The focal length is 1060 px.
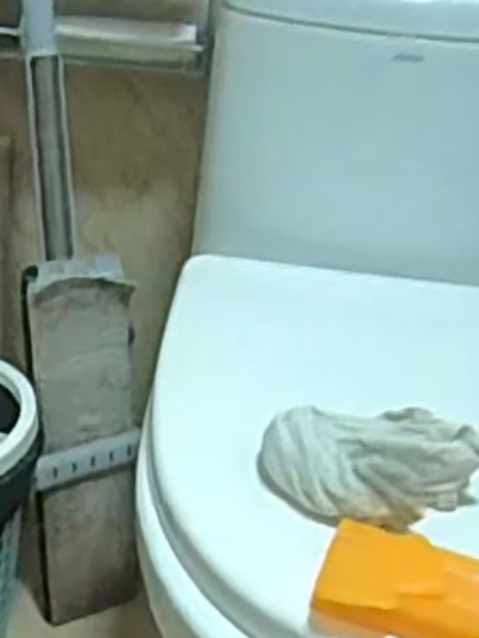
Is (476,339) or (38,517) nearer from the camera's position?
(476,339)

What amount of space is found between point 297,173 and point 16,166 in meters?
0.372

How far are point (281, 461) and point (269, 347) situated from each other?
204 millimetres

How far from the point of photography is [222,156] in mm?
1063

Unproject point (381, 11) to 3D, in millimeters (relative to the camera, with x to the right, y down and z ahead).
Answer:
(129, -281, 975)

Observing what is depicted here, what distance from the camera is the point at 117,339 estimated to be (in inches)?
43.87

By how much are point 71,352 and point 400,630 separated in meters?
0.545

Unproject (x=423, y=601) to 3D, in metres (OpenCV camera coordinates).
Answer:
(0.105, 0.163, 0.631)

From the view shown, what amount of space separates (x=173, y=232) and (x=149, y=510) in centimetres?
57.9

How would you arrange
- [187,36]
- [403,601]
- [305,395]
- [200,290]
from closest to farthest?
[403,601]
[305,395]
[200,290]
[187,36]

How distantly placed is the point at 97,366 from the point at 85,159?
0.877 feet

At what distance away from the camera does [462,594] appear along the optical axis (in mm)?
632

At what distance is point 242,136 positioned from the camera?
1053 mm

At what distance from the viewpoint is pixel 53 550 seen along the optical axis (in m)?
1.139

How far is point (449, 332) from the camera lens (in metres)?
0.955

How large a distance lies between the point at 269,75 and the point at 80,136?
0.294 meters

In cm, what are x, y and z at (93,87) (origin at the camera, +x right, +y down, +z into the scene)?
(-16.5, -26.3, 119.1)

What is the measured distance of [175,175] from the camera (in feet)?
4.081

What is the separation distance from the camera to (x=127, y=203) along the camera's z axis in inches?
49.46

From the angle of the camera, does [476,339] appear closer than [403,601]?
No

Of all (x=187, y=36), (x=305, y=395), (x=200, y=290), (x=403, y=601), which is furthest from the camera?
(x=187, y=36)

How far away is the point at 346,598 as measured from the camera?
0.638 m

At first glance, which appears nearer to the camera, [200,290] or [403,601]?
[403,601]
